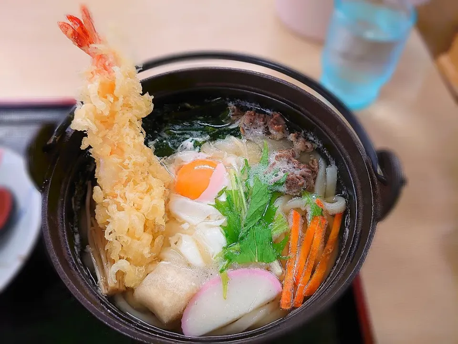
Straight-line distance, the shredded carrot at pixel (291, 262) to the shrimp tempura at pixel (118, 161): 10.3 cm.
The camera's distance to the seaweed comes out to 28.0 cm.
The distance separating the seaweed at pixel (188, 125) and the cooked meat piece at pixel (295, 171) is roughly 7.4 cm.
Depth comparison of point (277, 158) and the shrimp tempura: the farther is point (277, 158).
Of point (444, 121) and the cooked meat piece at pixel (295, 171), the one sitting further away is point (444, 121).
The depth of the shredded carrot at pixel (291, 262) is 23.3 cm.
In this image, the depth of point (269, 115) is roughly 26.7 cm.
